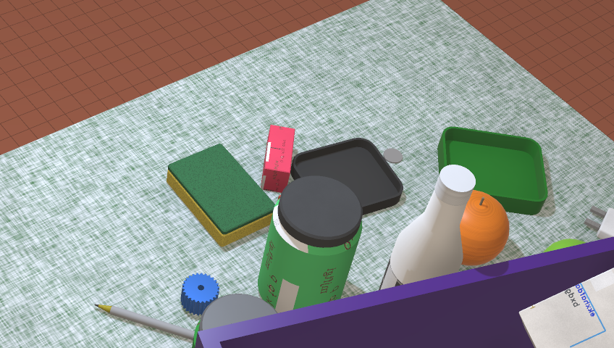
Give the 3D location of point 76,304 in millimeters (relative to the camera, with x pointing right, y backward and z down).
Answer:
(-214, -1049, 121)

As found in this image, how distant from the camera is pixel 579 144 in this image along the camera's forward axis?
1.32 m

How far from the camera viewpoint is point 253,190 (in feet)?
3.77

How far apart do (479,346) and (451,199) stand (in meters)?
0.17

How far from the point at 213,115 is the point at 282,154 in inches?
4.44

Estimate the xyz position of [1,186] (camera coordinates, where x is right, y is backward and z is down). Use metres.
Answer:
(-0.305, -1.130, 0.013)

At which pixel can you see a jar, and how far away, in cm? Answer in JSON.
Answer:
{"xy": [310, 243], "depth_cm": 99.5}

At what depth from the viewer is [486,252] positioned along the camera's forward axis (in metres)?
1.12

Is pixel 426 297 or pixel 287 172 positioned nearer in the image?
pixel 426 297

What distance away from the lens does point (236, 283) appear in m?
1.10

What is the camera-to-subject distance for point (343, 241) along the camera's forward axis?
39.41 inches

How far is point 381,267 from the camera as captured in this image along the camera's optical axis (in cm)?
114.2

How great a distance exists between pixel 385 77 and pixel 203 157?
0.28 meters

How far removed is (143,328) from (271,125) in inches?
10.93

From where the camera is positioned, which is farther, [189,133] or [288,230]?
[189,133]

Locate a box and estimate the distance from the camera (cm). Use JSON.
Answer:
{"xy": [277, 159], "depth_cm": 117.4}

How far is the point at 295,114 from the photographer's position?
4.175 feet

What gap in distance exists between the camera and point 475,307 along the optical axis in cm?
95.9

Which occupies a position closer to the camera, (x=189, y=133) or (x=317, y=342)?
(x=317, y=342)
